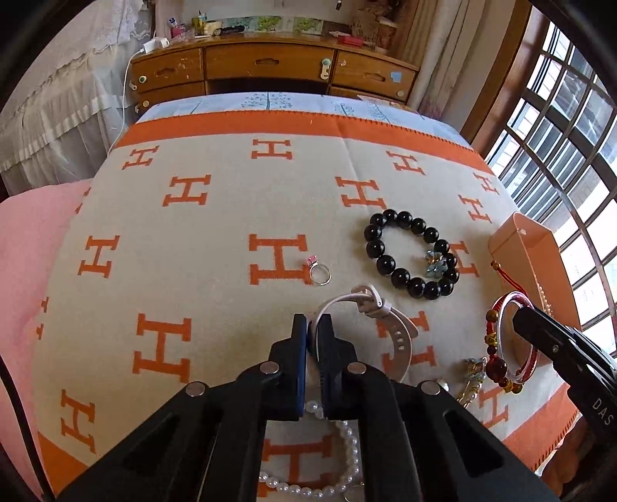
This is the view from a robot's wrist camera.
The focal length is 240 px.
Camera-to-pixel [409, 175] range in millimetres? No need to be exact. 262 mm
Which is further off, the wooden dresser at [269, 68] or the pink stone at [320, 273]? the wooden dresser
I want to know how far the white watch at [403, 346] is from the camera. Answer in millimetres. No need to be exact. 141 mm
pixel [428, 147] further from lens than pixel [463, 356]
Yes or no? yes
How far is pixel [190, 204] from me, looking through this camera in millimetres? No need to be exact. 196 mm
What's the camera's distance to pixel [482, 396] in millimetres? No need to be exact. 135 mm
